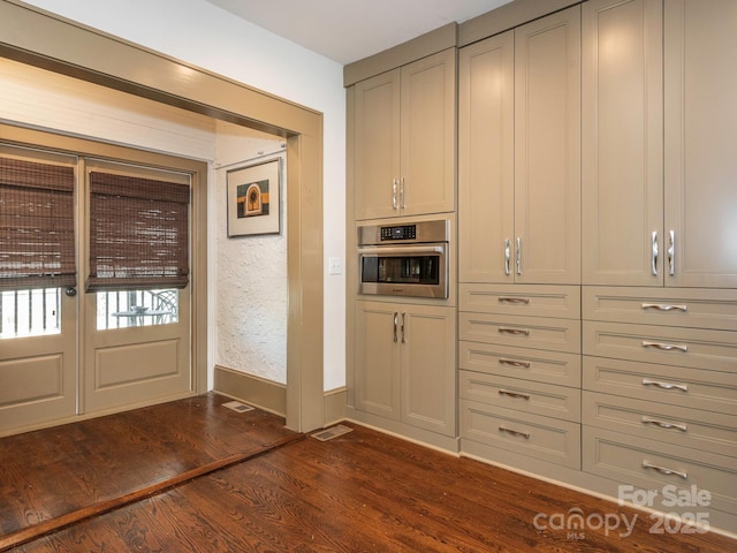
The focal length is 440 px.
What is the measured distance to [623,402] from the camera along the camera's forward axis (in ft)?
7.29

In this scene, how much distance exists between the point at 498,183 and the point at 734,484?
6.07 ft

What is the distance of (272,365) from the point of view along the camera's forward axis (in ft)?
11.9

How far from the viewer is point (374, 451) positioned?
9.38ft

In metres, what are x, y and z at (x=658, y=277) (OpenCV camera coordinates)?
(1.40, 0.00, 2.10)

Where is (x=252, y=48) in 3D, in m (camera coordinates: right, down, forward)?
(-0.73, -1.44, 2.76)

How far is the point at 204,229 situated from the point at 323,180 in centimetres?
152

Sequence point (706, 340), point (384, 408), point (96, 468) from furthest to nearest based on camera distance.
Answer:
point (384, 408) > point (96, 468) > point (706, 340)

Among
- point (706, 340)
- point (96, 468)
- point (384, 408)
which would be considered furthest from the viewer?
point (384, 408)

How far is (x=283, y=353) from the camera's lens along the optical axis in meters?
3.53

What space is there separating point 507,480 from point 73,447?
2775 millimetres

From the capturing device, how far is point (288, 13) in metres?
2.64

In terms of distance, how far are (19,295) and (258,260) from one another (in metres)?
1.71

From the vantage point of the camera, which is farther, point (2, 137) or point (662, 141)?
point (2, 137)

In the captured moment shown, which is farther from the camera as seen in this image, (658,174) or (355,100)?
(355,100)

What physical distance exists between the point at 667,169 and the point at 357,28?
6.56ft

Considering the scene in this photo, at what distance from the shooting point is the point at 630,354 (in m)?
2.20

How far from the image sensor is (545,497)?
2283mm

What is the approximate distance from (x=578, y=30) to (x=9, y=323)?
13.5 feet

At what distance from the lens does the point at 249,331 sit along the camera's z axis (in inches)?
151

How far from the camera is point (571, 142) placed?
2.37 m

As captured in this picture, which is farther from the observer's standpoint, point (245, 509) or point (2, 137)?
point (2, 137)

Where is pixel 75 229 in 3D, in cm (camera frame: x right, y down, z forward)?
(-225, -36, 334)
